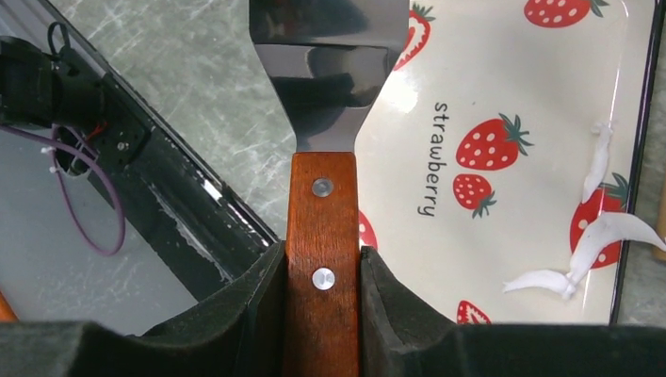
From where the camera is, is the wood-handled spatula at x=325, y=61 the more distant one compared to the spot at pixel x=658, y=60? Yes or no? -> No.
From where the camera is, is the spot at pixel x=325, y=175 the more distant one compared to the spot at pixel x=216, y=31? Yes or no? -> No.
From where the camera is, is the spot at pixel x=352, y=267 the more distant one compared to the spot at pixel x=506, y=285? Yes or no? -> No.
